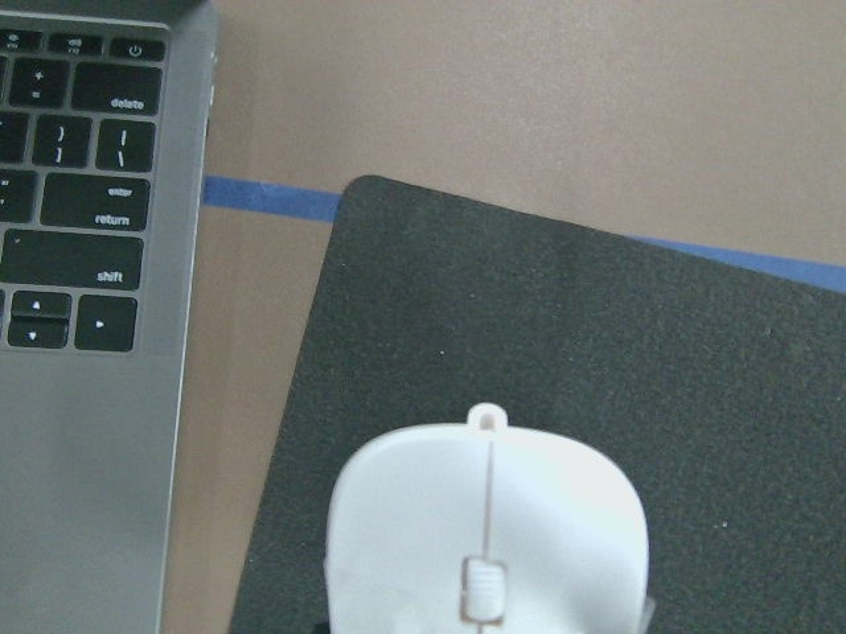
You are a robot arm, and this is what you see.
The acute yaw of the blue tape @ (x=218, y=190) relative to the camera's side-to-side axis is 7°.
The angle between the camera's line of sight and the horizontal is 82°.
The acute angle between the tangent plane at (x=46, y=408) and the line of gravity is 89°.
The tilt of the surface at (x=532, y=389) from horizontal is 1°.
